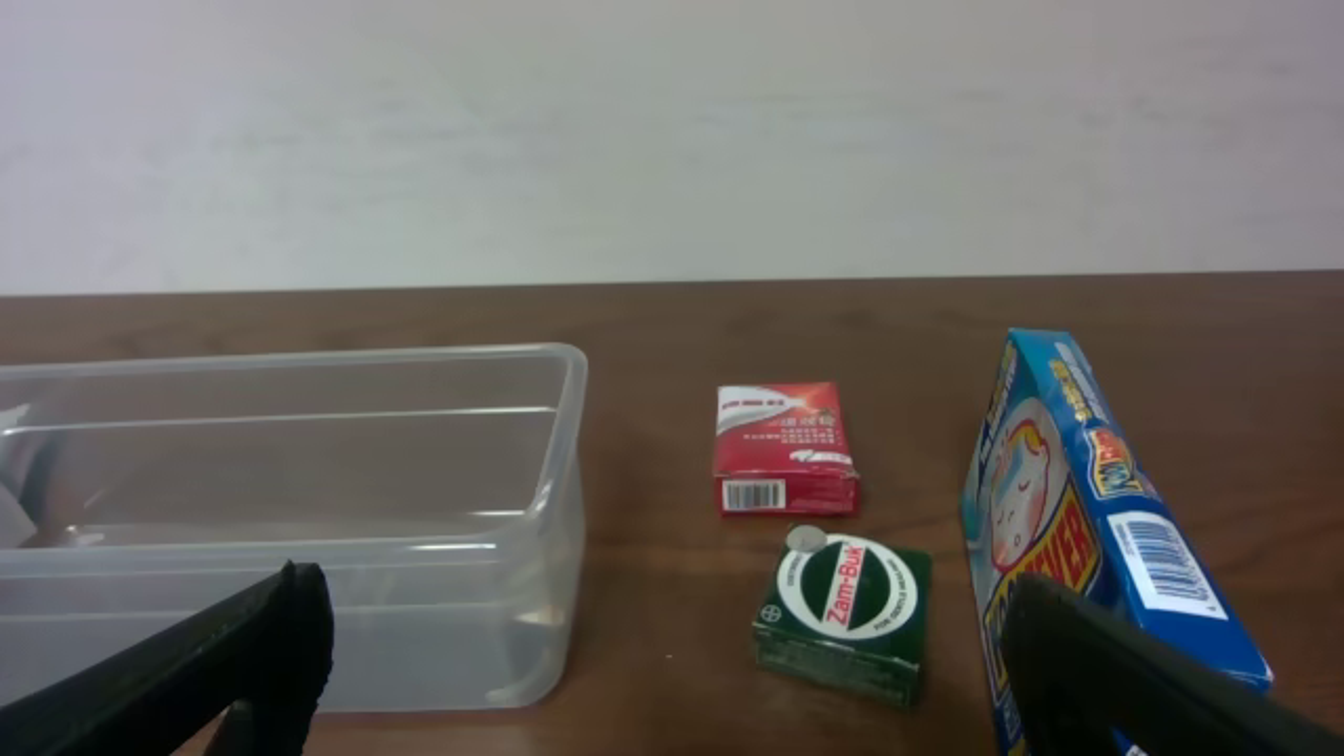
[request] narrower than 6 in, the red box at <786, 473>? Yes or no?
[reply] Yes.
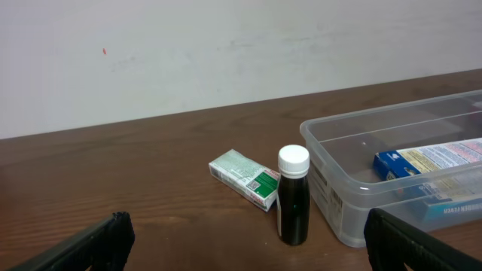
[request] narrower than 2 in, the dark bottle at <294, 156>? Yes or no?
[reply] Yes.
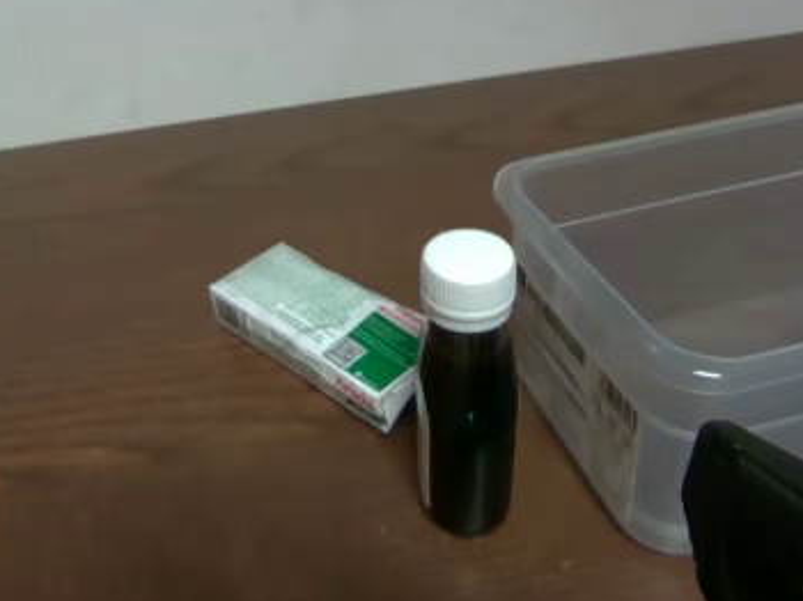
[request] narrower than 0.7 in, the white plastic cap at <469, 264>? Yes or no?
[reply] No.
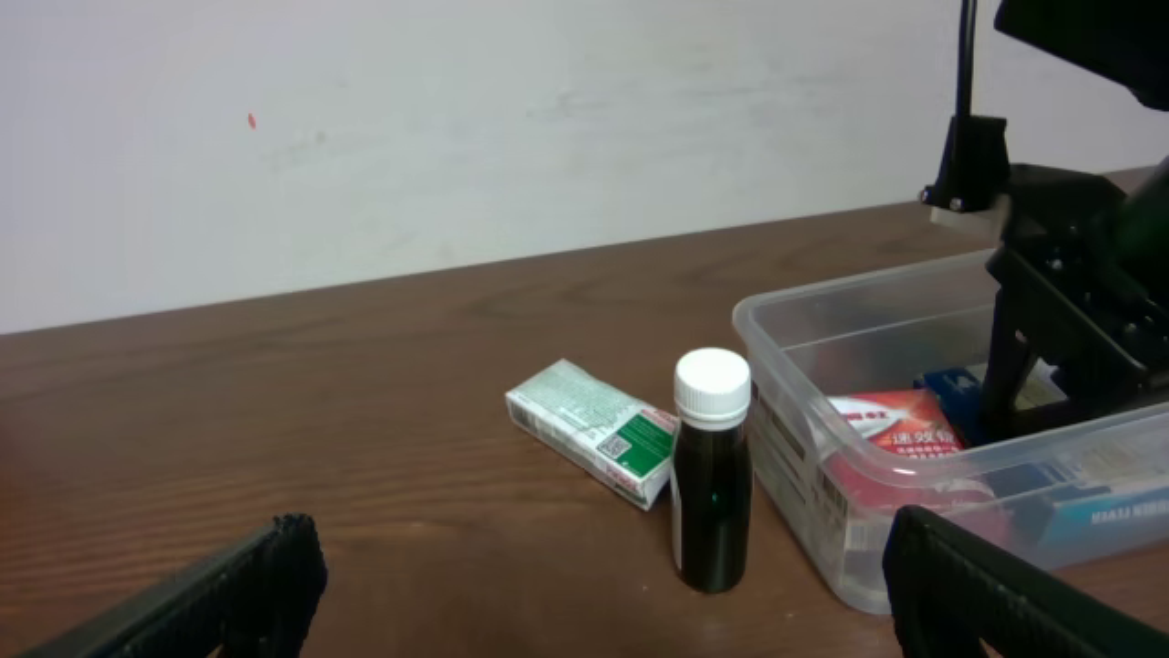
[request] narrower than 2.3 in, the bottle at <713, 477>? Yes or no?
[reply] Yes.
